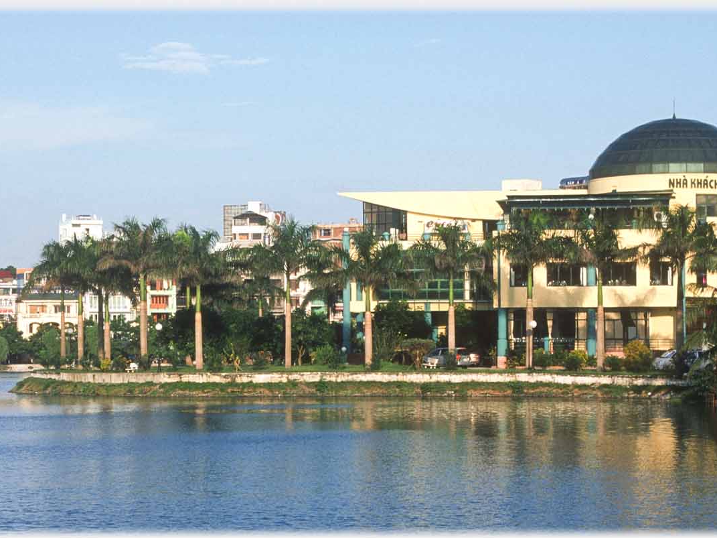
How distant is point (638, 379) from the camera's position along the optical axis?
73.2m

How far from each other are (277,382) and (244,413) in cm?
1069

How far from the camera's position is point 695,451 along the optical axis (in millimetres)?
49333

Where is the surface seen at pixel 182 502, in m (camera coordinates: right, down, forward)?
(-4.86, 6.45, 39.52)

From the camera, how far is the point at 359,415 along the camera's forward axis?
6490 cm

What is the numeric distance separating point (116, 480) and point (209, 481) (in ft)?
10.1

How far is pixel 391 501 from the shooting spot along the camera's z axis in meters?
39.6

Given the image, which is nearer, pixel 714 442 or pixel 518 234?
pixel 714 442

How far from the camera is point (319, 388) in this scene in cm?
7730

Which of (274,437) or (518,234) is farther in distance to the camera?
(518,234)

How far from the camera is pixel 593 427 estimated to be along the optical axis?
5859 cm

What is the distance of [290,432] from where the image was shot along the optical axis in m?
57.3

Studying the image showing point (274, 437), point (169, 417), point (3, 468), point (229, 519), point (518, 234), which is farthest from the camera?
point (518, 234)

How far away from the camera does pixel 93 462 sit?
4848 cm

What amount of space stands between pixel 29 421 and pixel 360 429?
16.9 metres

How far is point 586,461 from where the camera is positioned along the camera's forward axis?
155 ft

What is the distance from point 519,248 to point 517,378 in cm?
756

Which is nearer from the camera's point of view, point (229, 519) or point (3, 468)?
point (229, 519)

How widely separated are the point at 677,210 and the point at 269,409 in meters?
24.3

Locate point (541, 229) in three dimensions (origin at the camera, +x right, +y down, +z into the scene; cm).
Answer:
(1009, -219, 8024)

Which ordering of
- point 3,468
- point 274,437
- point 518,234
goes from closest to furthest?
point 3,468 → point 274,437 → point 518,234

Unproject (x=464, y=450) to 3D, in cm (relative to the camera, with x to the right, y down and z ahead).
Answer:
(371, 634, 5050)

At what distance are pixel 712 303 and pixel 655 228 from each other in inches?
373
